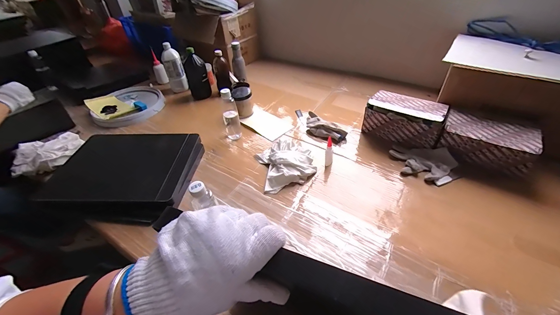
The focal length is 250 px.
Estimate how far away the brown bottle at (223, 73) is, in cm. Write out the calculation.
Opposite edges: (218, 49), (224, 88)
Real size ≈ 18.8 cm
Apparent size = sqrt((224 - 218)^2 + (88 - 49)^2) = 39 px
Distance from the camera = focal length * real size / apparent size = 250 * 18.8 / 39 = 120.5 cm
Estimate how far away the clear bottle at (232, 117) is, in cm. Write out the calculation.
Opposite edges: (223, 88), (236, 139)
Real size ≈ 18.9 cm
Apparent size = sqrt((236 - 223)^2 + (139 - 88)^2) = 53 px
Distance from the camera = focal length * real size / apparent size = 250 * 18.9 / 53 = 89.2 cm
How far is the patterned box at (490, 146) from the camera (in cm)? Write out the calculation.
Opposite edges: (445, 122), (542, 152)
Real size ≈ 32.1 cm
Apparent size = sqrt((542 - 445)^2 + (152 - 122)^2) = 102 px
Distance from the camera = focal length * real size / apparent size = 250 * 32.1 / 102 = 78.7 cm
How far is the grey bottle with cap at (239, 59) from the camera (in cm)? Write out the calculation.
Opposite edges: (236, 40), (240, 81)
Real size ≈ 20.4 cm
Apparent size = sqrt((240 - 236)^2 + (81 - 40)^2) = 41 px
Distance from the camera = focal length * real size / apparent size = 250 * 20.4 / 41 = 124.4 cm
